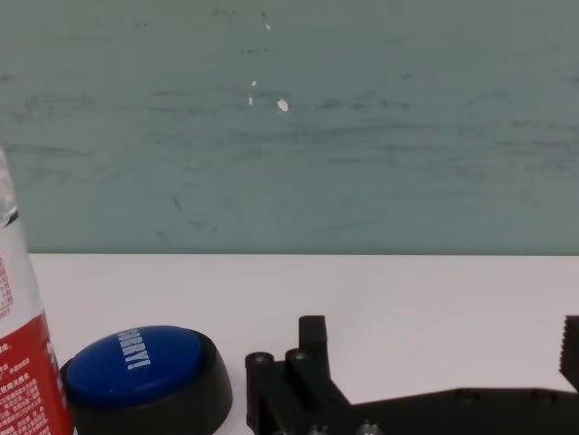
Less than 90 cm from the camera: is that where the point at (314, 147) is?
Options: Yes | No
Yes
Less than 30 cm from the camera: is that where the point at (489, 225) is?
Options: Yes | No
No
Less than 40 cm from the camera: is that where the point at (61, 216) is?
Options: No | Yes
No
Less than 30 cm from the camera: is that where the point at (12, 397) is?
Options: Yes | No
Yes
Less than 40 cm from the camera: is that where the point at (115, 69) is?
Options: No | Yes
No
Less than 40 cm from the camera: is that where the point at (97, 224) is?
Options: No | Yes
No
